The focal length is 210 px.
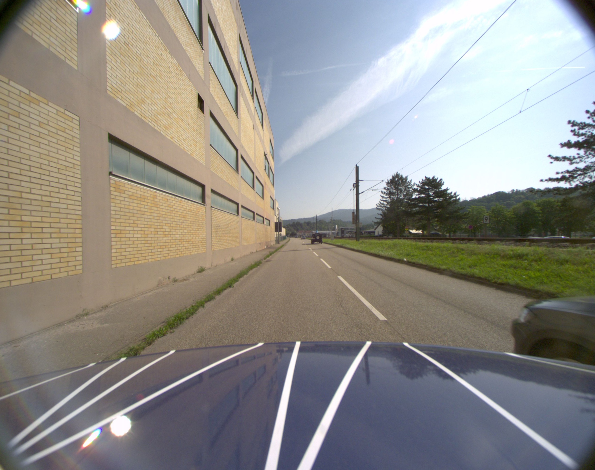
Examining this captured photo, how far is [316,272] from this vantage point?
9.12m

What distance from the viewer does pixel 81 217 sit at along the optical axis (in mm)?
3975

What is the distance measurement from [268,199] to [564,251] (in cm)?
2513

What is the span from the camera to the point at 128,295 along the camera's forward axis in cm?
505

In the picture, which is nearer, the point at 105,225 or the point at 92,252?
the point at 92,252

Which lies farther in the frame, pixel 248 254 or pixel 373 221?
pixel 373 221

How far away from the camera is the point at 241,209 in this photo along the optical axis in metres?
15.0

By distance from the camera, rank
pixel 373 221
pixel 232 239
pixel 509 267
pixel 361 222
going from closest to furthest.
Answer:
pixel 509 267 → pixel 232 239 → pixel 361 222 → pixel 373 221

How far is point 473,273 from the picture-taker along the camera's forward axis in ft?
21.9

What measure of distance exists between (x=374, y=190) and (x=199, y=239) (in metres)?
22.9

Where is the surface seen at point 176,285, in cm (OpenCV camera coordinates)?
(-399, 158, 680)

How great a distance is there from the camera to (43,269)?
3368mm

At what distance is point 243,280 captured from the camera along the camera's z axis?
26.5 feet

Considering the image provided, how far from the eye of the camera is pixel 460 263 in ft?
26.1

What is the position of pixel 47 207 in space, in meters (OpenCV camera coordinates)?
(-4.13, -0.49, 3.44)

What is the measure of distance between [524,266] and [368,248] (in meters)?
11.8

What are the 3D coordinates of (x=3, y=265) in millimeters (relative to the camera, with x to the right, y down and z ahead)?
(-4116, 395, 2911)

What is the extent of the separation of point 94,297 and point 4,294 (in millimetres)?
1342

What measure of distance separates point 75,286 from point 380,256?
1339cm

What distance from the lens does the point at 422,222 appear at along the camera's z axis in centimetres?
4999

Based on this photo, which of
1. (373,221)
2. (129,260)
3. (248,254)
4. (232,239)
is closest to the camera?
(129,260)

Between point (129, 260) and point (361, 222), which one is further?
point (361, 222)

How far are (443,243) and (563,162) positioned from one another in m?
18.5
